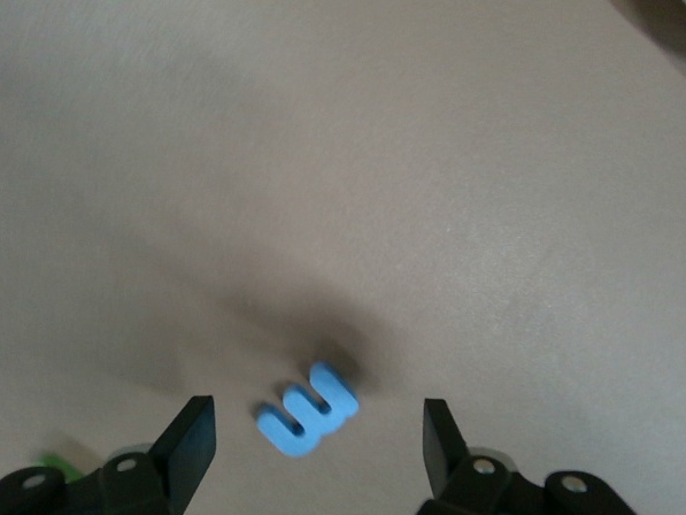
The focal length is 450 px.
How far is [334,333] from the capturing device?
0.175 m

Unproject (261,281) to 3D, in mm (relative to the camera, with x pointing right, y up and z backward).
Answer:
(-31, -9, -169)

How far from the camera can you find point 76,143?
0.511 ft

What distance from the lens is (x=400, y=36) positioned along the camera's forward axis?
0.159m

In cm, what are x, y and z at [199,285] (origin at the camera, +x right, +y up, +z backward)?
(-5.4, -1.1, -16.8)

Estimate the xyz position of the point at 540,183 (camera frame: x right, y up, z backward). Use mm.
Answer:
(77, 29, -172)

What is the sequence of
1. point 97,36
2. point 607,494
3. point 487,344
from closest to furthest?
point 607,494 → point 97,36 → point 487,344

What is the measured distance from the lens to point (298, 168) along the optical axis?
164 mm

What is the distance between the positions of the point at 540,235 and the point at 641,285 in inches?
2.00

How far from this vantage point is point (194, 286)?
0.168 meters

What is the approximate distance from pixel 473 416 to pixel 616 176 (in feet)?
0.371

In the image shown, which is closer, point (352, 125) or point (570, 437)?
point (352, 125)

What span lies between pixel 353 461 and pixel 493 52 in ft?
0.558

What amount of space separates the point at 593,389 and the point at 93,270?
0.682ft

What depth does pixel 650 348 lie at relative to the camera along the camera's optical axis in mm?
188

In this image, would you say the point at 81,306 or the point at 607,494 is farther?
the point at 81,306

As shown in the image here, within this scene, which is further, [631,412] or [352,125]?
[631,412]

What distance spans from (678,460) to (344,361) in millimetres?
161

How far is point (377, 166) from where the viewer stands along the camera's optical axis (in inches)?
6.53

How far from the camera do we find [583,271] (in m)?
0.180

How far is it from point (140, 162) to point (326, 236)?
0.235ft

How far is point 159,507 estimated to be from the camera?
87 mm

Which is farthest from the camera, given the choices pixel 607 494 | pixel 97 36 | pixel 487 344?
pixel 487 344
